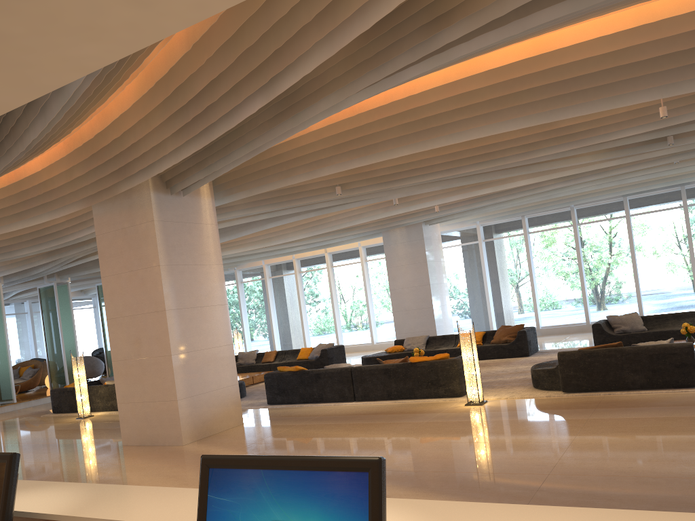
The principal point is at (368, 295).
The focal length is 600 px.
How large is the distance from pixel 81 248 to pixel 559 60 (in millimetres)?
10427

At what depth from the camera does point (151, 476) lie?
22.1 feet

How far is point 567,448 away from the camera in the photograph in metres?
5.69

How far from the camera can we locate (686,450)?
5.14 m

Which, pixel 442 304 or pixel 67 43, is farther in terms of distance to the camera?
pixel 442 304

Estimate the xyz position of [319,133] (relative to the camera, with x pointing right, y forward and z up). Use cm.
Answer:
(-65, 794, 214)

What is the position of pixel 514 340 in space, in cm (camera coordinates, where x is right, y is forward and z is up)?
(313, 1292, -98)

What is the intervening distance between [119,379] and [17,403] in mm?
9468

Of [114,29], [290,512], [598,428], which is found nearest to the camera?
[290,512]

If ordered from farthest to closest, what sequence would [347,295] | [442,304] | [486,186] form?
[347,295]
[442,304]
[486,186]

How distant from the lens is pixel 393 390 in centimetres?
954

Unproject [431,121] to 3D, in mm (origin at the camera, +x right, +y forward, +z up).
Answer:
(789, 7463, 2160)

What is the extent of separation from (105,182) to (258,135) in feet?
8.81

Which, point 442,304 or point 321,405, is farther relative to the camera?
point 442,304

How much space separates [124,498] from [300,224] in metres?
13.1

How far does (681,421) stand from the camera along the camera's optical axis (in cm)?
609

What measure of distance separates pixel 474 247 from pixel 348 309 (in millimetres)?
4955

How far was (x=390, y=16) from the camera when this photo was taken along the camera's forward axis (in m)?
4.76

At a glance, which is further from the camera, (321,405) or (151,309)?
(321,405)

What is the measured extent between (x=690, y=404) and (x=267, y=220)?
8975mm

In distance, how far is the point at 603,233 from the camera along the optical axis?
1660 cm

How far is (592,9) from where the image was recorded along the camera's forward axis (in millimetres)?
4764

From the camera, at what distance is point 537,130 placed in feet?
28.9
